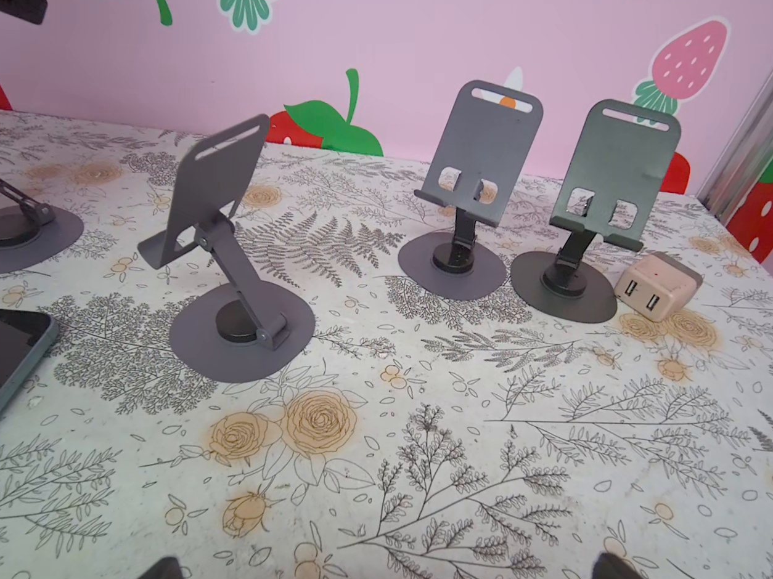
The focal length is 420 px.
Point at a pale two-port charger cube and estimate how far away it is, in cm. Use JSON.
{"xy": [659, 285], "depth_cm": 29.8}
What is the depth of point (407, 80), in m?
0.451
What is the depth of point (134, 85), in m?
0.466
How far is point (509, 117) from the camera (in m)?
0.272
